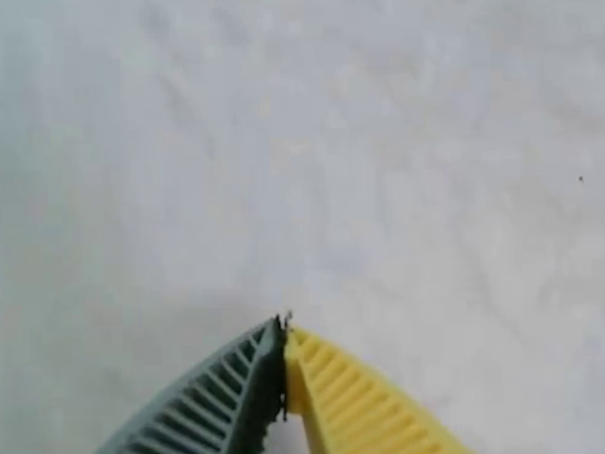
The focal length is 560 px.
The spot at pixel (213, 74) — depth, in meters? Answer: ~0.163 m
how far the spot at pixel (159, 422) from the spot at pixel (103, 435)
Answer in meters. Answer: ~0.066 m
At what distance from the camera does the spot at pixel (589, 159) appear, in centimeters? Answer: ~13.5 cm
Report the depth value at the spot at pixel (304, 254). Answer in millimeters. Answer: ~147 mm
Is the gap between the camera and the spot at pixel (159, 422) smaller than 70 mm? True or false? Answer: false
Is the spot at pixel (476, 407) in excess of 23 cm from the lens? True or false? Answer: false
